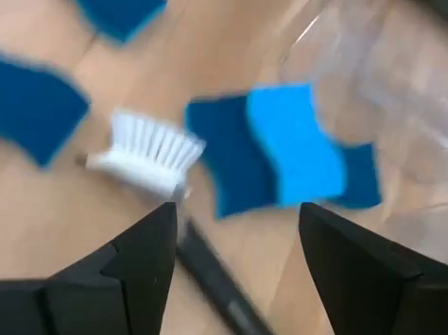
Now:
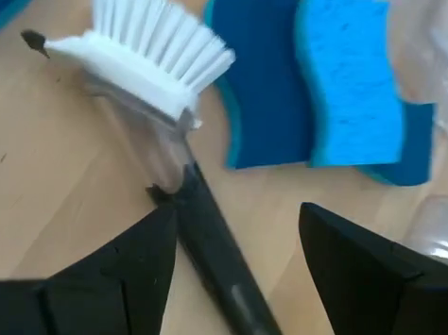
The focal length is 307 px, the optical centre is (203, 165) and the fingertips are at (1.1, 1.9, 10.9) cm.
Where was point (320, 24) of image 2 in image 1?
[262, 110]
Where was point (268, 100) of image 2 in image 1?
[237, 166]
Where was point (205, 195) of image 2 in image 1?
[203, 240]
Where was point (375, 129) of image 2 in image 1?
[319, 172]
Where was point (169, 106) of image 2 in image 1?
[165, 187]
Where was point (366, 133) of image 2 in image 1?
[312, 176]
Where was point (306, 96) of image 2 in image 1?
[264, 158]
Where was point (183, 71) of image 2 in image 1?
[172, 161]
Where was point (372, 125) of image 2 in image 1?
[316, 170]
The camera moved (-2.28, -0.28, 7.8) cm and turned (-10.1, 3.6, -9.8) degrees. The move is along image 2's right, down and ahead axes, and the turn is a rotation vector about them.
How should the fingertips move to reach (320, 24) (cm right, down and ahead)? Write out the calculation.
Match in image 1: (262, 110)
Lens distortion: small
Without the rotation = (262, 110) rotated by (10.1, -3.6, 9.8) degrees = (258, 63)
Parallax in x = 258 - 320 = -62 px
Pixels from centre = 258 - 203 = 55 px
Depth = (focal length · move right - pixels from centre · move ahead) / parallax = (307 · (-2.28) - 55 · 7.8) / (-62) = (-699.96 - 429) / (-62) = -1128.96 / (-62) = 18.2 cm
Right of the camera ≈ 7.0 cm
Down from the camera ≈ -8.5 cm
Offset = (right, down, depth) - fingertips = (7.0, -8.5, 18.2) - (1.1, 1.9, 10.9) = (5.9, -10.4, 7.3) cm
If I closed now, would that point be between the fingertips? no
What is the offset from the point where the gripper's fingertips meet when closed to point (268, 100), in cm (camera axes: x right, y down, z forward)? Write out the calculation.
Match in image 1: (237, 166)
Lens distortion: small
Without the rotation = (237, 166) rotated by (10.1, -3.6, 9.8) degrees = (222, 116)
Parallax in x = 222 - 268 = -46 px
Pixels from centre = 222 - 203 = 19 px
Depth = (focal length · move right - pixels from centre · move ahead) / parallax = (307 · (-2.28) - 19 · 7.8) / (-46) = (-699.96 - 148.2) / (-46) = -848.16 / (-46) = 18.4 cm
Right of the camera = (x - centre x) · depth / focal length = (268 - 203) · 18.4 / 307 = 3.9 cm
Down from the camera = (y - centre y) · depth / focal length = (100 - 165) · 18.4 / 307 = -3.9 cm
Offset = (right, down, depth) - fingertips = (3.9, -3.9, 18.4) - (1.1, 1.9, 10.9) = (2.8, -5.8, 7.5) cm
If I closed now, would that point be between the fingertips? no
